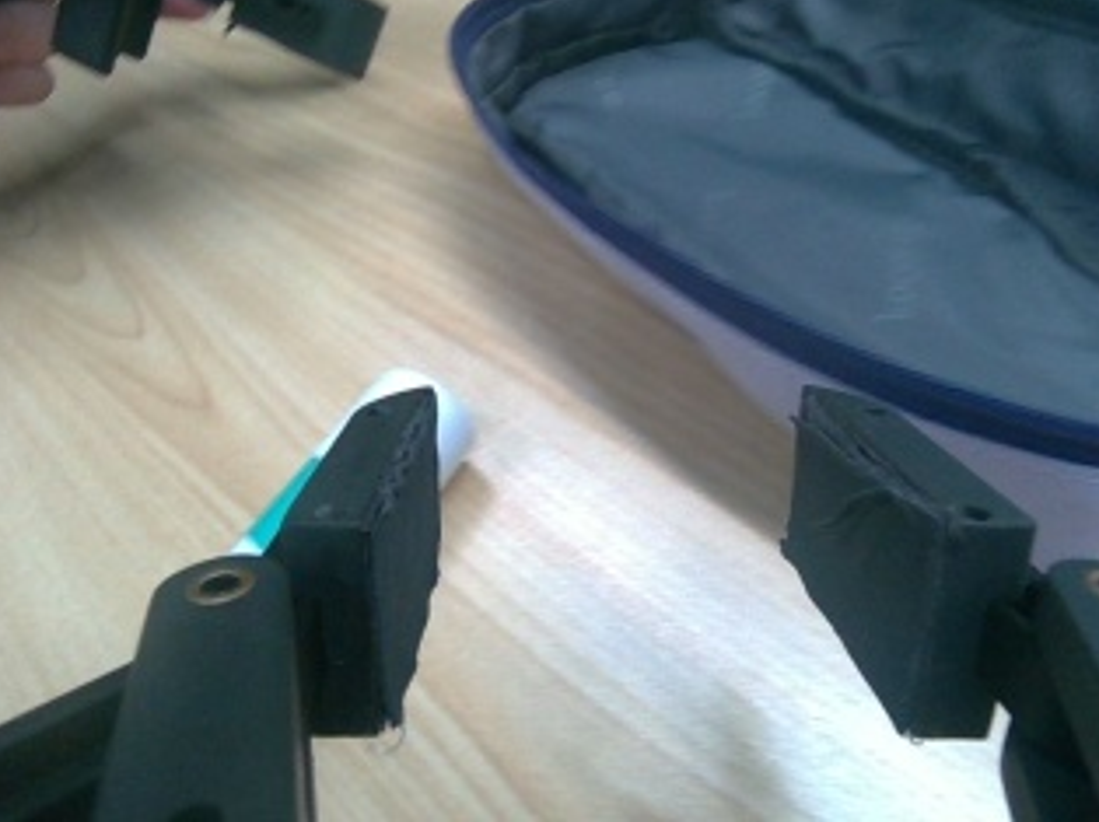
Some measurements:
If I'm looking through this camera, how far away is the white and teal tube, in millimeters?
169

